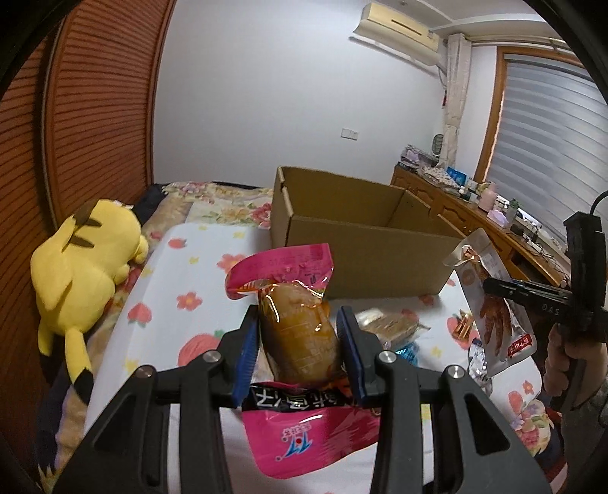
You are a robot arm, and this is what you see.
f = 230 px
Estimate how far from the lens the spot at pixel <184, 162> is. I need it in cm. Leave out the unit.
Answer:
186.2
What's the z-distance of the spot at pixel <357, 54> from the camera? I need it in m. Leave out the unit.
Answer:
1.528
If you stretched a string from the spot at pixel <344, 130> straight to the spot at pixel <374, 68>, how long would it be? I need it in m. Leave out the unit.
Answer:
0.735
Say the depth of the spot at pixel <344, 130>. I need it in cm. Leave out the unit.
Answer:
196.6
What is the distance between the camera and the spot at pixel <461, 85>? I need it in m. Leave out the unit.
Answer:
1.390
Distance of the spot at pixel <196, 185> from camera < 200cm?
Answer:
Yep.
